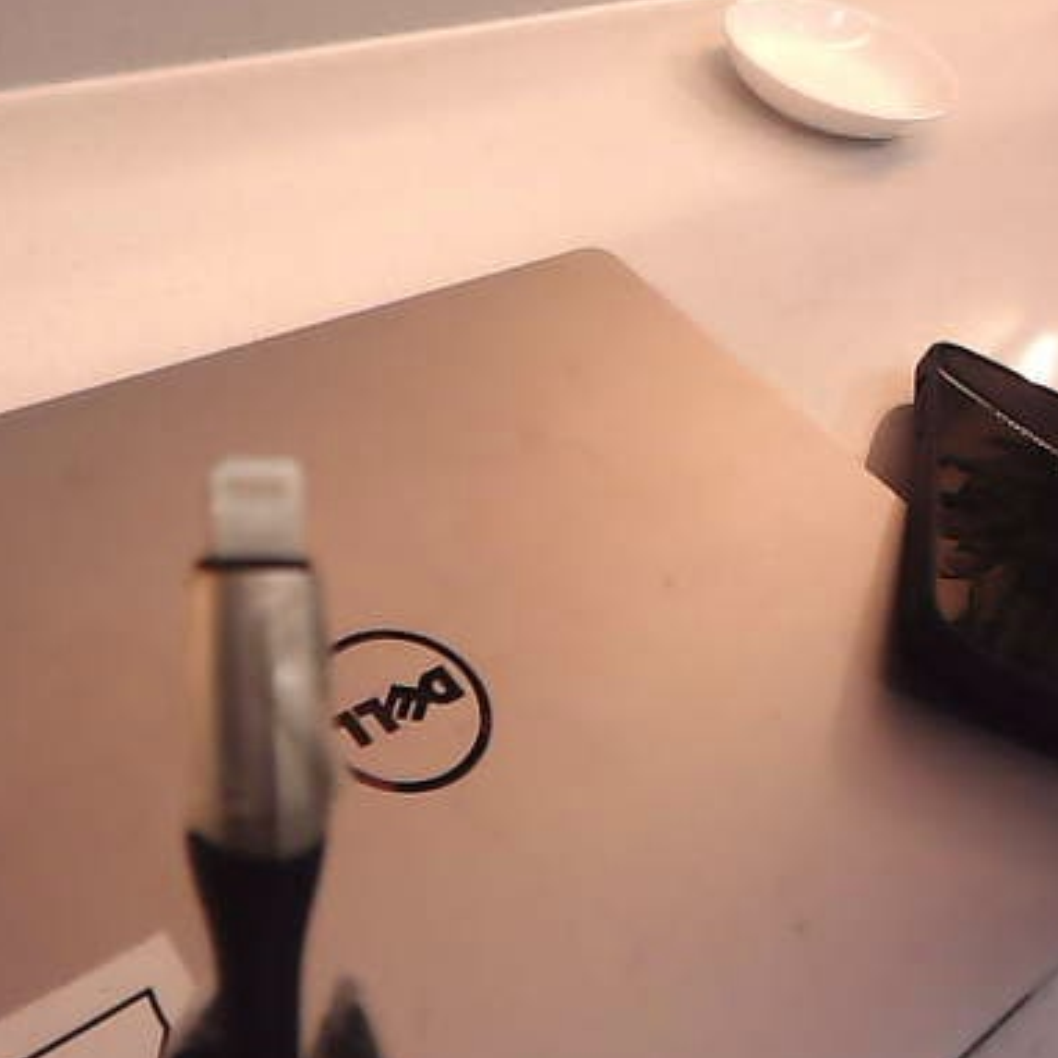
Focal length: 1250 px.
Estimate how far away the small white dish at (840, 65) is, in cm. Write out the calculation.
Physical size ≈ 9.9 cm
Edge pixels: (721, 30), (939, 103)
Size in pixels = √((939 - 721)² + (103 - 30)²) = 230 px
Distance from the camera = focal length × physical size / size in pixels = 1250 × 9.9 / 230 = 53.8 cm
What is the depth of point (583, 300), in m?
0.374
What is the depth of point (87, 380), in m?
0.340
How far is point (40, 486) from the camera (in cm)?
28.3
